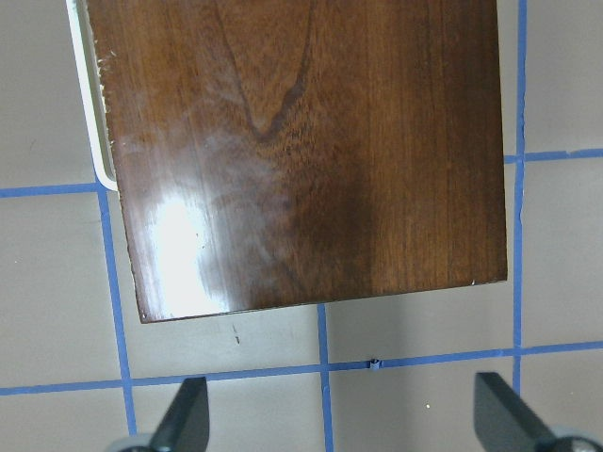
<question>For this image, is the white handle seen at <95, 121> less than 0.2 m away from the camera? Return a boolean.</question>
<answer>false</answer>
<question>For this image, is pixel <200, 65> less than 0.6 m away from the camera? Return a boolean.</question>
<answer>true</answer>
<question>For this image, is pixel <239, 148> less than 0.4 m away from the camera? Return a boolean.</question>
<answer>true</answer>
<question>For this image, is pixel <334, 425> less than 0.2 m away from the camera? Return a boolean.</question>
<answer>false</answer>
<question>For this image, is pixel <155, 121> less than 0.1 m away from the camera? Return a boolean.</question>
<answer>false</answer>
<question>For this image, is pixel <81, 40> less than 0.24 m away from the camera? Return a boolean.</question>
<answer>false</answer>
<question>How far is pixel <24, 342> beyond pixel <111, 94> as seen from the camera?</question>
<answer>0.242 m</answer>
